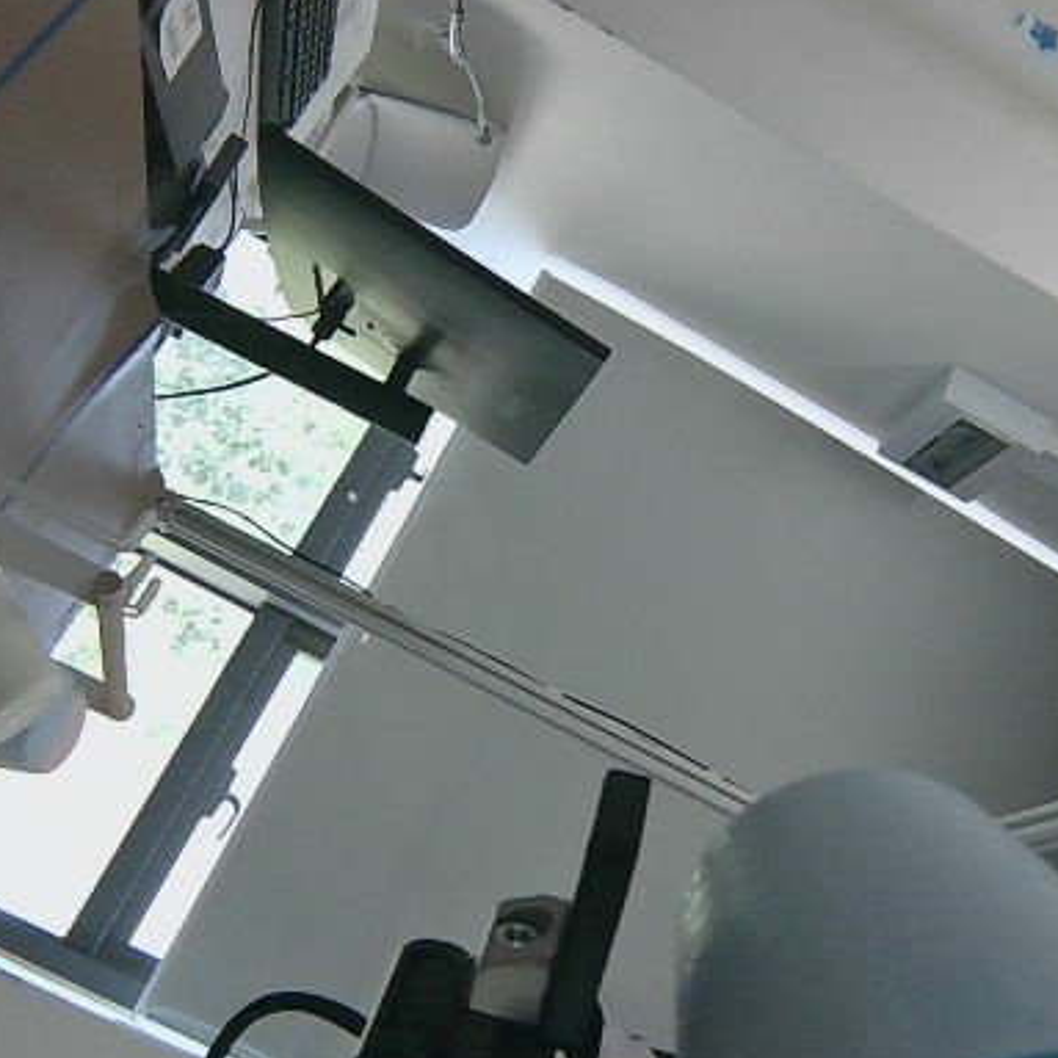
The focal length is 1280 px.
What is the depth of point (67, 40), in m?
0.69
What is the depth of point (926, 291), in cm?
248.0
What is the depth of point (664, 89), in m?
2.31
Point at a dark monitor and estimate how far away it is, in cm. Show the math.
Location: (440, 324)
Opposite edges: (265, 212), (565, 410)
Size in pixels = √((565 − 265)² + (410 − 212)²) = 359 px
Real size ≈ 31.2 cm
Depth = focal length × real size / size in pixels = 1280 × 31.2 / 359 = 111.2 cm
